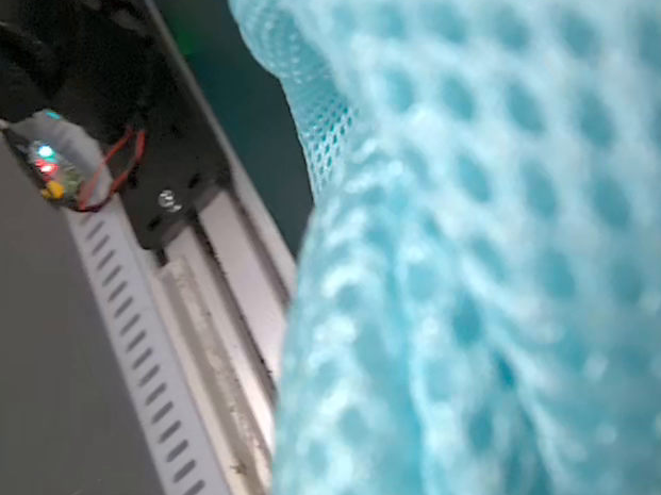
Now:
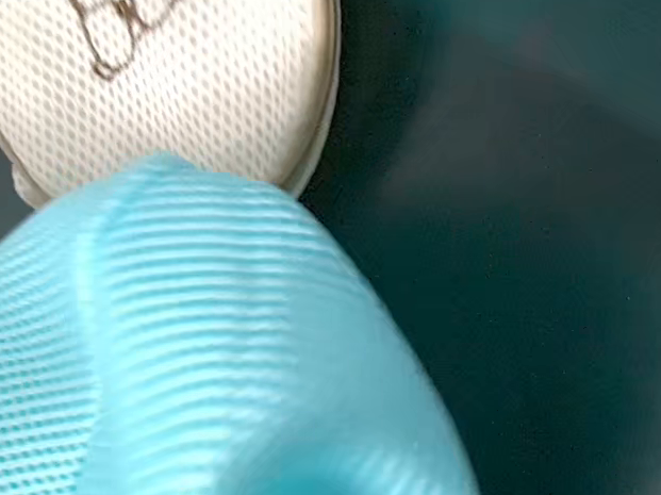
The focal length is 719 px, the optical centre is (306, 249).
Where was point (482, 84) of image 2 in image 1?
out of view
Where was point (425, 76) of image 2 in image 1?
out of view
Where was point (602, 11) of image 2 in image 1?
out of view
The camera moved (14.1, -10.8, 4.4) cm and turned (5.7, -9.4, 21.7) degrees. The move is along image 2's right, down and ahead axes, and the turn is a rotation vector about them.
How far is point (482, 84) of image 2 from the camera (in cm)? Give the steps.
Same point in image 1: out of view, so can't triangulate
Depth by eye ≈ 19.4 cm
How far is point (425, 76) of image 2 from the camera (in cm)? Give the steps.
Same point in image 1: out of view, so can't triangulate
Depth by eye ≈ 20.7 cm
